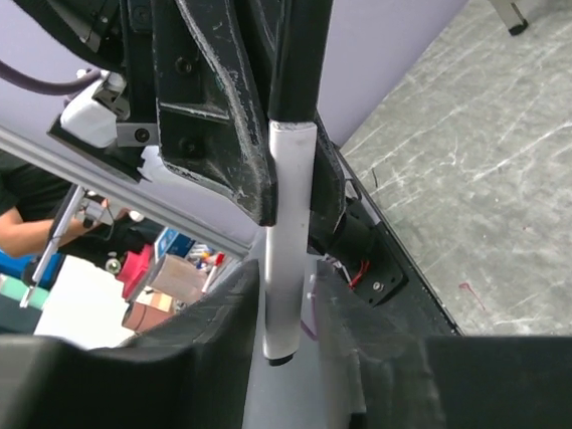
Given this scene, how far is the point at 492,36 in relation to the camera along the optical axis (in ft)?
1.837

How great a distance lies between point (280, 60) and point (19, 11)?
67.7 centimetres

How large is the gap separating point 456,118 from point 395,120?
0.130m

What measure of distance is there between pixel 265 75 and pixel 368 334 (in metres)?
0.078

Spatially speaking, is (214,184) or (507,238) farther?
(507,238)

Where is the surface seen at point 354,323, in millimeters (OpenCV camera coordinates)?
(15, 24, 86)

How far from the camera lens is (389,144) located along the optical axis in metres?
0.636

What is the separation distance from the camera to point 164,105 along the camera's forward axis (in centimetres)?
14.9

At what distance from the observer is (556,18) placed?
48.0cm

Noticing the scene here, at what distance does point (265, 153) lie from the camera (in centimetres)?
10.4

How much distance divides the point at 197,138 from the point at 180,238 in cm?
99.8

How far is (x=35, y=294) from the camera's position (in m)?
2.573

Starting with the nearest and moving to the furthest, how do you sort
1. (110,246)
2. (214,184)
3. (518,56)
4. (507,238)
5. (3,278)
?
1. (214,184)
2. (507,238)
3. (518,56)
4. (110,246)
5. (3,278)

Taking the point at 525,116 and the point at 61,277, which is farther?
the point at 61,277

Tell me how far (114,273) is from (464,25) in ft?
4.211

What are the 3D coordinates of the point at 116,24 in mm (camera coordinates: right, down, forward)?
(-89, -100, 211)

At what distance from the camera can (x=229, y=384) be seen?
0.293 feet

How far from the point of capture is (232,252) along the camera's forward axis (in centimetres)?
85.6

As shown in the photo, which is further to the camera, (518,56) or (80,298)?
(80,298)

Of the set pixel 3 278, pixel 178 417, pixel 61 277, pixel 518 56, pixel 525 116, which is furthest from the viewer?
pixel 61 277

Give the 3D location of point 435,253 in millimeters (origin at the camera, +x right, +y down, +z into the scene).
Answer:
(178, 46, 461)

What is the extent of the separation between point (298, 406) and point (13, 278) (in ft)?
8.738

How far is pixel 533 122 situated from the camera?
17.21 inches
